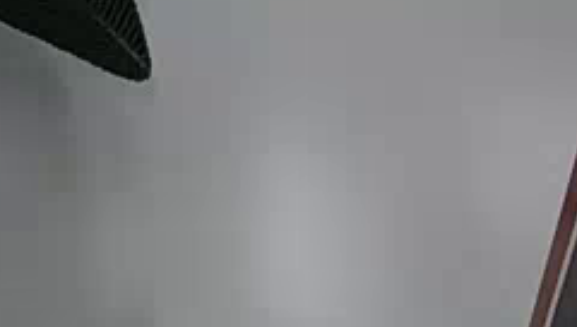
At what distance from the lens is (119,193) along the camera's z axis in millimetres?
226

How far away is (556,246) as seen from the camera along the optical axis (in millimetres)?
2794

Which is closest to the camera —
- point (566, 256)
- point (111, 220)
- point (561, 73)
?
point (111, 220)

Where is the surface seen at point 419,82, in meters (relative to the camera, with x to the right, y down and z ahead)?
(0.081, -0.049, 0.316)

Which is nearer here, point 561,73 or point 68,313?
point 68,313

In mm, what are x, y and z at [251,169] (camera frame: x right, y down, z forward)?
(-17, 3, 261)

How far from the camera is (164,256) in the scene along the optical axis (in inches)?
9.74

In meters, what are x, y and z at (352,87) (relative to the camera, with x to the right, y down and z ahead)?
(0.035, -0.041, 0.284)

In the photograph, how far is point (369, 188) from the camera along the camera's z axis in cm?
31.9

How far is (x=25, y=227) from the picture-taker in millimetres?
209

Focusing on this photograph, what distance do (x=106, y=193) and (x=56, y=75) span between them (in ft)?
0.16

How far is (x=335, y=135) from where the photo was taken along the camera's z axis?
0.29 m

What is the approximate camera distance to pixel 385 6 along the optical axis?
280 mm

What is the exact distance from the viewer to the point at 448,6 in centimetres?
31.0

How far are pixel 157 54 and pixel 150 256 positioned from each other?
0.294 ft

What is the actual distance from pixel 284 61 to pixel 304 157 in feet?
0.17

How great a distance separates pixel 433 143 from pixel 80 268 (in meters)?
0.23

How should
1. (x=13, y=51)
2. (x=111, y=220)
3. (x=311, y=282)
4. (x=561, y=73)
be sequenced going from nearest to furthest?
(x=13, y=51) < (x=111, y=220) < (x=311, y=282) < (x=561, y=73)

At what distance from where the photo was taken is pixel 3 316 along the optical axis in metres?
0.21

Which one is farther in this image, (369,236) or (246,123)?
(369,236)

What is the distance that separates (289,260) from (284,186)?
0.155 ft

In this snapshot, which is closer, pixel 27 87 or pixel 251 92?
pixel 27 87

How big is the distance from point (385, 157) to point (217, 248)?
4.71 inches
